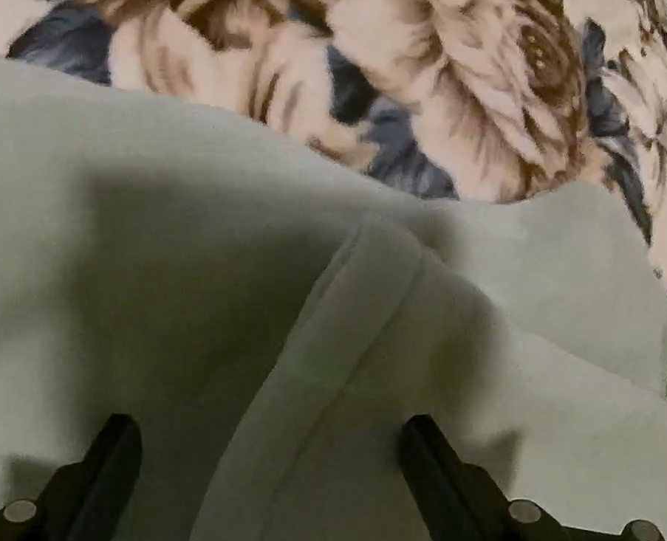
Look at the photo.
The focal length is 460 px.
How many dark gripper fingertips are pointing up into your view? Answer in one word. Two
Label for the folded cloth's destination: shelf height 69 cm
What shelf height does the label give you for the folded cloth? The label gives a shelf height of 69 cm.
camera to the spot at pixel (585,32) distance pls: Somewhere near 10.0 inches.
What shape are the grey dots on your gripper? Round
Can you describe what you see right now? A pale green piece of fabric with a folded, hemmed edge lies on a floral-patterned cloth, with my dark gripper fingers at the bottom of the view.
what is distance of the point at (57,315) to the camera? Its depth is about 4.2 inches.
